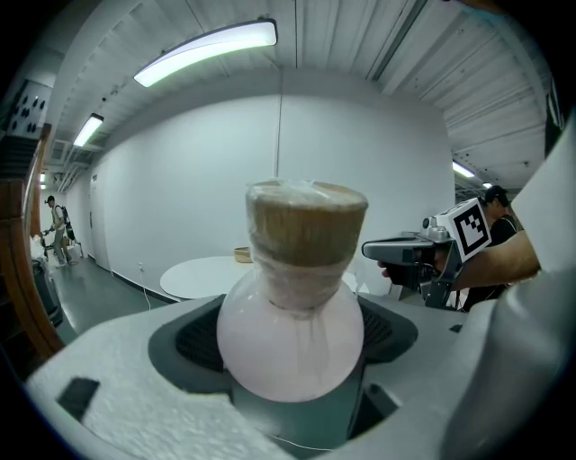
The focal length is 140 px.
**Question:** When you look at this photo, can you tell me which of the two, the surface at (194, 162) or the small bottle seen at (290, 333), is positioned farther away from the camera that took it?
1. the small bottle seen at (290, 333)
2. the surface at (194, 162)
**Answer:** 2

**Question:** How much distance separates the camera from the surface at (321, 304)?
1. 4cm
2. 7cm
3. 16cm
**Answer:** 2

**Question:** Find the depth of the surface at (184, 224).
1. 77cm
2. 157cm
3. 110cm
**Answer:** 3

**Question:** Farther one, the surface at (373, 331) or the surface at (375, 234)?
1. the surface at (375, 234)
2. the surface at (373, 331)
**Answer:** 1

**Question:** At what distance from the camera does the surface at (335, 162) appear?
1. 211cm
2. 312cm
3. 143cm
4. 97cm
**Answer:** 4

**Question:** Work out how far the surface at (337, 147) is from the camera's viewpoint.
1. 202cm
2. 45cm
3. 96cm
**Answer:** 3

